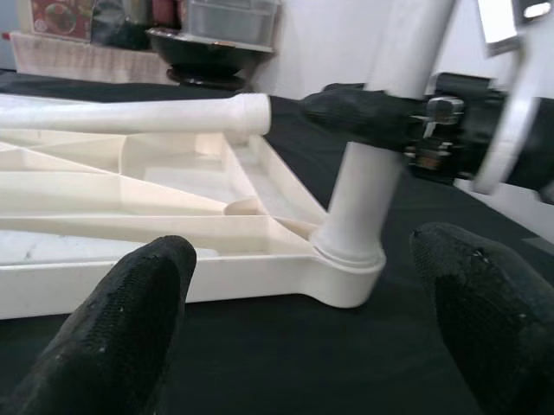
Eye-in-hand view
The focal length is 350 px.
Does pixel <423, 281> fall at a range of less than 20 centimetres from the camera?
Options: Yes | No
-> Yes
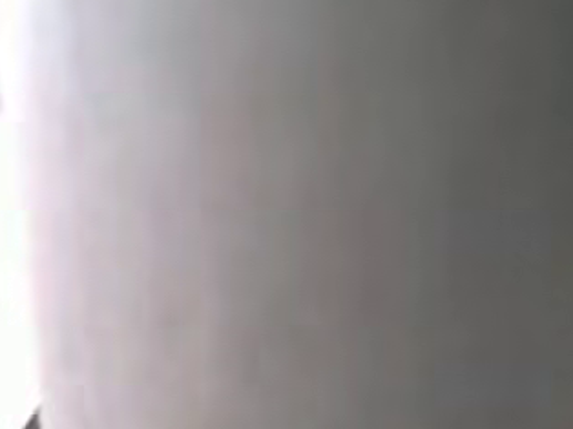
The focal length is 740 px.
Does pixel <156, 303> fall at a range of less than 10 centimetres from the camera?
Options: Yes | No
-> Yes
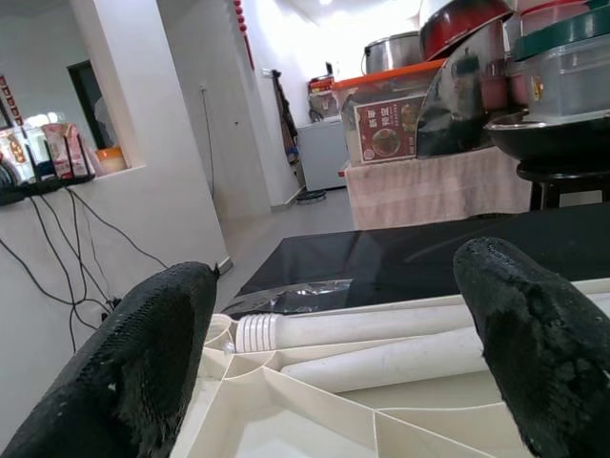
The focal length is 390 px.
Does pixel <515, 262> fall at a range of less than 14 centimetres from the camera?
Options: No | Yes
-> Yes
